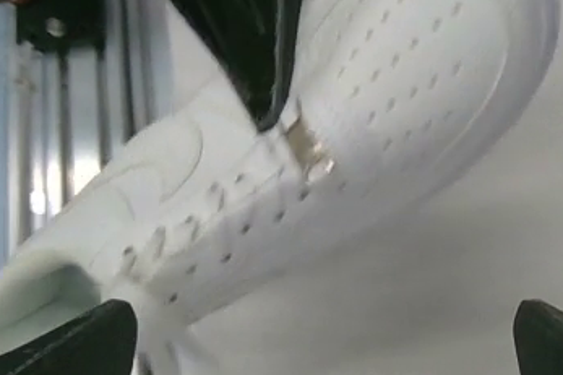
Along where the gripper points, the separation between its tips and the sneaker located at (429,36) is 96 mm.
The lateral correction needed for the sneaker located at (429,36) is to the right.
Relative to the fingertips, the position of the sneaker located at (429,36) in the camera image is higher.
